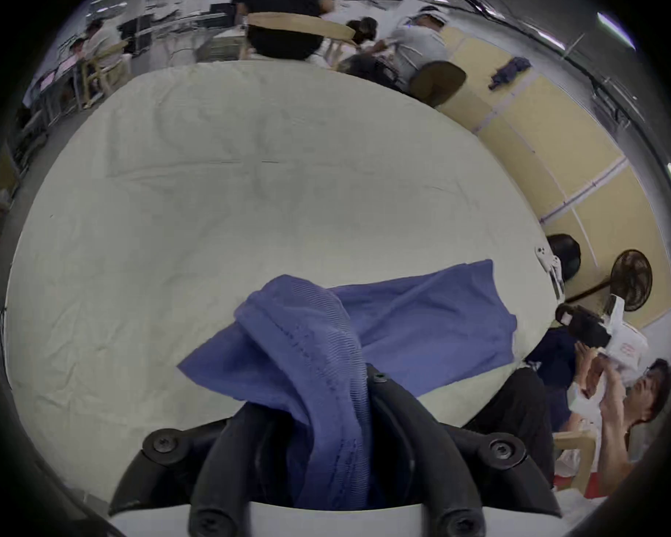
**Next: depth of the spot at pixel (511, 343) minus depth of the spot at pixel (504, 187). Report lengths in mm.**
-388 millimeters.

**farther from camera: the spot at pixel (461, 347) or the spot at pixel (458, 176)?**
The spot at pixel (458, 176).

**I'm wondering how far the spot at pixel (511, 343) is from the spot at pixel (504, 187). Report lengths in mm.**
779 millimeters.

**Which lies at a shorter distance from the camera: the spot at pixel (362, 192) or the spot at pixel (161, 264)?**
The spot at pixel (161, 264).

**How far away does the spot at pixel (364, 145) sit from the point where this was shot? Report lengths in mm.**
397 millimeters.

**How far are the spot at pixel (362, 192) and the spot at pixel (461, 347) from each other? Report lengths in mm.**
295 millimeters.

